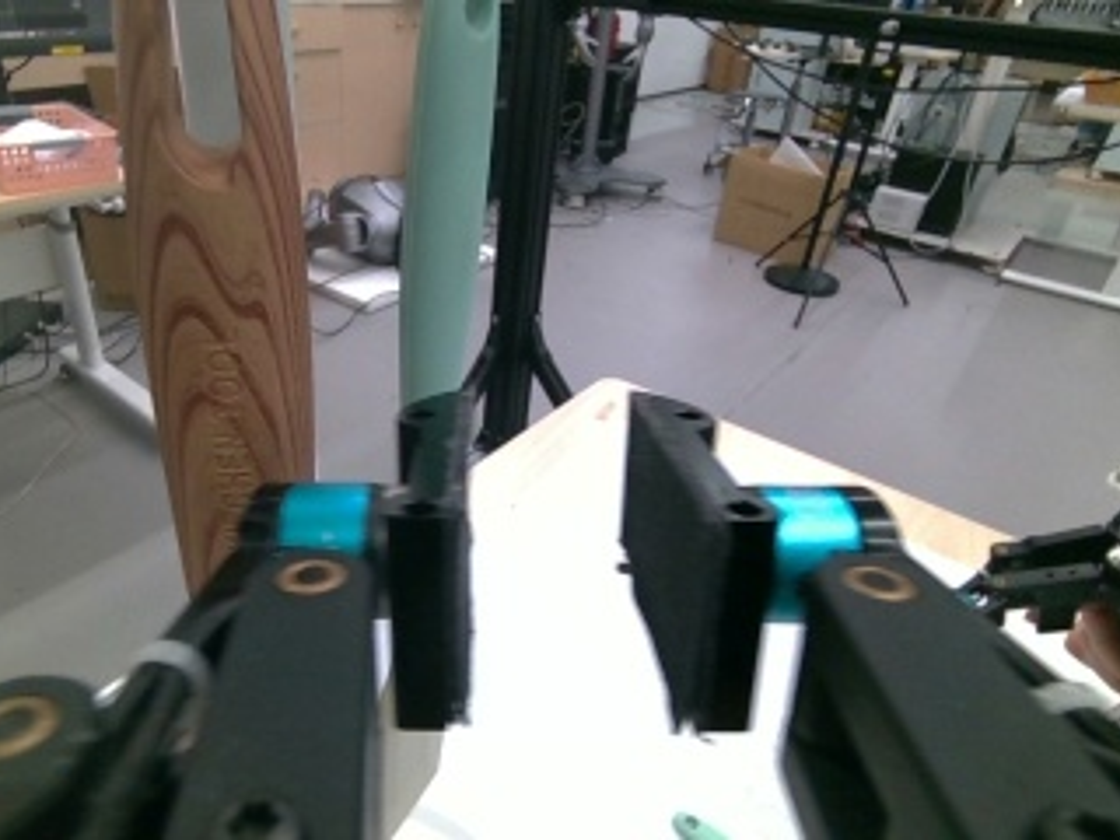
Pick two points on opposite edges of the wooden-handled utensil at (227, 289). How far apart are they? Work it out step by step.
Actual span ≈ 2.1 cm
Edges: (139, 296), (303, 284)
Span in the image = √((303 − 139)² + (296 − 284)²) = 164 px
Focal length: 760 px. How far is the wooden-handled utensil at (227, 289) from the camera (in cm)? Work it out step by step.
Depth = focal length × actual span / span in the image = 760 × 2.1 / 164 = 9.7 cm
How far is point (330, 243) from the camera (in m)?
2.587
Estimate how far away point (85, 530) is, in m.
1.496
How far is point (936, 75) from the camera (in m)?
3.235
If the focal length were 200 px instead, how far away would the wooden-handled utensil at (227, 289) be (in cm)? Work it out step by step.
Depth = focal length × actual span / span in the image = 200 × 2.1 / 164 = 2.6 cm
